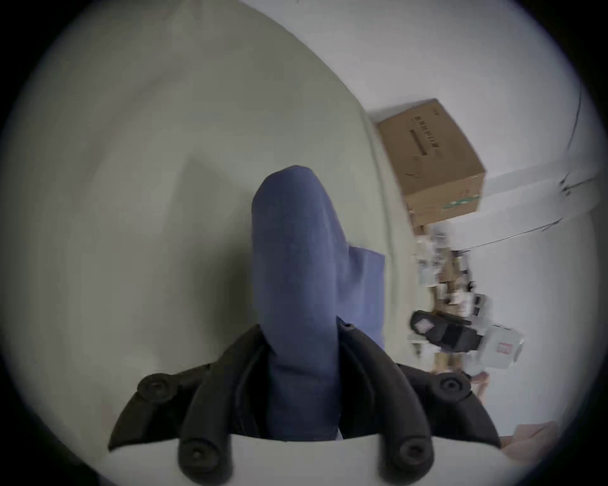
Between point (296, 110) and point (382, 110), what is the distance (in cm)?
104.0

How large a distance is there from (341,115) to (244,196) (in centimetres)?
44.2

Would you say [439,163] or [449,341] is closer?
[449,341]

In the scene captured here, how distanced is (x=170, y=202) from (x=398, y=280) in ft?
1.526

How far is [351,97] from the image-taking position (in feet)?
2.228

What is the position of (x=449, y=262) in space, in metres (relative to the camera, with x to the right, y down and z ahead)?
(1.535, 0.192, 1.500)

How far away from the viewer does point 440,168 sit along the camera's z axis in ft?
2.251

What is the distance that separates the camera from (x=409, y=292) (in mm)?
482

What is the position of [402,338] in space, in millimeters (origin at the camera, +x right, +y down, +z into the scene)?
(246, 238, 369)

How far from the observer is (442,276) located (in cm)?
143.4

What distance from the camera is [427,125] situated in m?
0.739

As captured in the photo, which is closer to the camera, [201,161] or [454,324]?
[201,161]

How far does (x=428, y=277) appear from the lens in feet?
2.472

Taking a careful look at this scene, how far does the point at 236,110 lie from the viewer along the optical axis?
148 millimetres

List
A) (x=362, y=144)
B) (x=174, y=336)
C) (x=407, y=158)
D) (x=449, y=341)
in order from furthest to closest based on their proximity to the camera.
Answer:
(x=407, y=158), (x=362, y=144), (x=449, y=341), (x=174, y=336)

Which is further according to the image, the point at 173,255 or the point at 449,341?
the point at 449,341

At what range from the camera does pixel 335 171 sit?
277mm

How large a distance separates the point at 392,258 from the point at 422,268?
500 millimetres

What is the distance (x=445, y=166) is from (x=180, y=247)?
3.430ft

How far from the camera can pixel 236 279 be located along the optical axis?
0.393 ft

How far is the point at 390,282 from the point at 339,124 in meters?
0.385

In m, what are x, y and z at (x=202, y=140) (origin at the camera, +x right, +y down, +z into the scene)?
(-0.084, -0.086, 0.117)

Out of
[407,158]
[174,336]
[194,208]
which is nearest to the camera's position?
[174,336]
